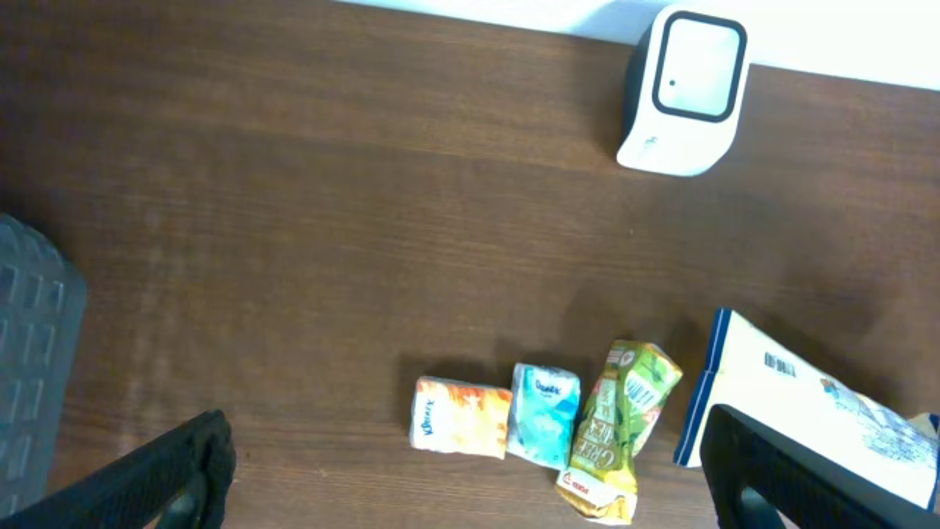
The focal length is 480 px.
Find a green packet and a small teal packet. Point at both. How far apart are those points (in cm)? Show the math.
Green packet: at (641, 375), depth ≈ 35.9 cm
Small teal packet: at (547, 387), depth ≈ 37.4 cm
Offset across the image ≈ 7.0 cm
Depth offset = 37.4 - 35.9 = 1.5 cm
Total distance = √(offset across the image² + depth offset²) = √(7.0² + 1.5²) = 7.2 cm
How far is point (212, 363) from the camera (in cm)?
38.4
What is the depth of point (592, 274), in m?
0.43
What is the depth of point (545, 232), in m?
0.44
